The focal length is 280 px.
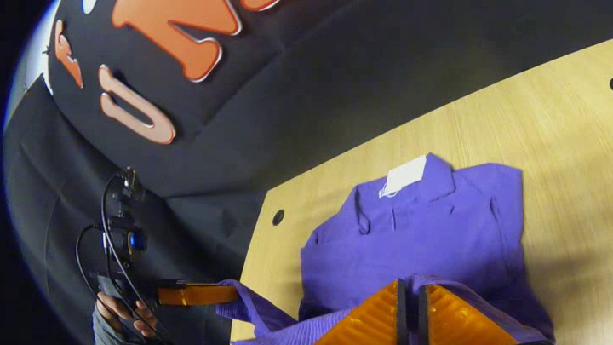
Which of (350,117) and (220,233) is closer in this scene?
(350,117)

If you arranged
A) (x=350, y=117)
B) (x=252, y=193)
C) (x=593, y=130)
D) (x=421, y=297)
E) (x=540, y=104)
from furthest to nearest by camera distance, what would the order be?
(x=252, y=193), (x=350, y=117), (x=540, y=104), (x=593, y=130), (x=421, y=297)

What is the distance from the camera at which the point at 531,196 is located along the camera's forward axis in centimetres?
25.1

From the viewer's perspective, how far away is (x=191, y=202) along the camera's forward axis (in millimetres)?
1043

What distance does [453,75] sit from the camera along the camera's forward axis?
40.4 cm

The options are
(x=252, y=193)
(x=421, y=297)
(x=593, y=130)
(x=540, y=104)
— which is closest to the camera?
(x=421, y=297)

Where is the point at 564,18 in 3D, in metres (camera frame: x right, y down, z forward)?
(0.378, -0.295, 0.221)

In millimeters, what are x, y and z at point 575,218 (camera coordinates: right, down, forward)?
(284, 64, 186)

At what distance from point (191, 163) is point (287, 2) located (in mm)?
600

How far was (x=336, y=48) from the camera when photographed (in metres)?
0.393

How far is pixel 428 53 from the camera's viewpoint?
0.371 m

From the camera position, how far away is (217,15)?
35.0cm

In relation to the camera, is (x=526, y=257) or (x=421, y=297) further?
(x=526, y=257)

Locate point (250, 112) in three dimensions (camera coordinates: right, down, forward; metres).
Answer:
(-0.124, -0.137, 0.564)

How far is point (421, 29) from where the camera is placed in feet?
1.093

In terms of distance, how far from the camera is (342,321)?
10.1cm

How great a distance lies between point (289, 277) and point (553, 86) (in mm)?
659

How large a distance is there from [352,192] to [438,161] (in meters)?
0.174

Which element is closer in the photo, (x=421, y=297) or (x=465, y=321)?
(x=465, y=321)

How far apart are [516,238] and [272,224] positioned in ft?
1.988

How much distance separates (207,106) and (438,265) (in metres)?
0.548

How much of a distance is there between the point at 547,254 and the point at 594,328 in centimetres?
11.9

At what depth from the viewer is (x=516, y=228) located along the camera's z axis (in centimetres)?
23.5
